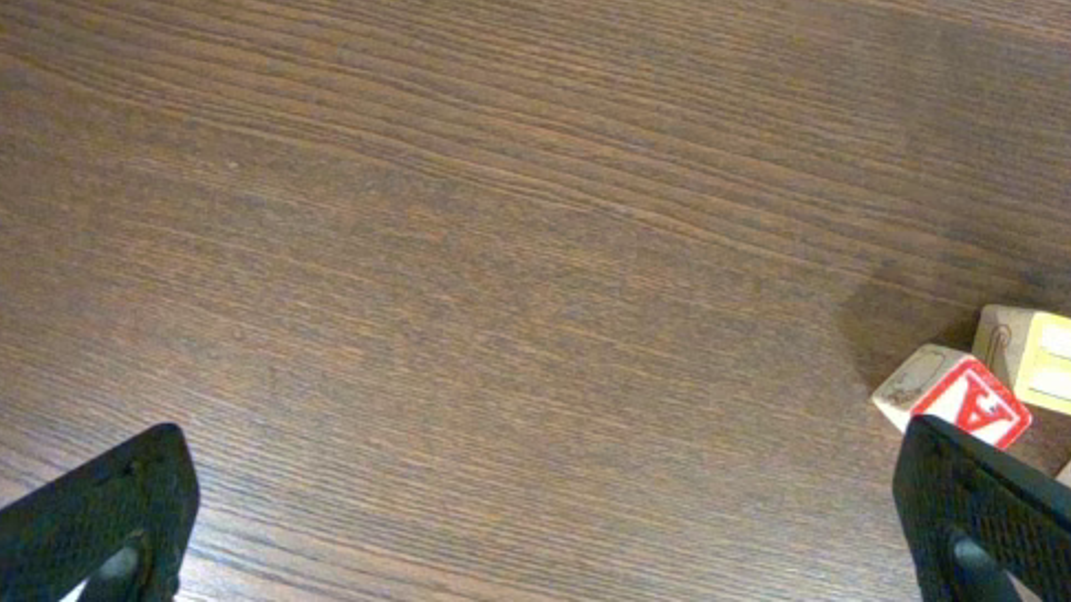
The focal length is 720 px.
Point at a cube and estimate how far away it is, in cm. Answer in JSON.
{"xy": [1050, 356], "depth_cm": 23.2}
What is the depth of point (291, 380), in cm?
27.5
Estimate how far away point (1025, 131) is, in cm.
26.9
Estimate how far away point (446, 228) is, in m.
0.277
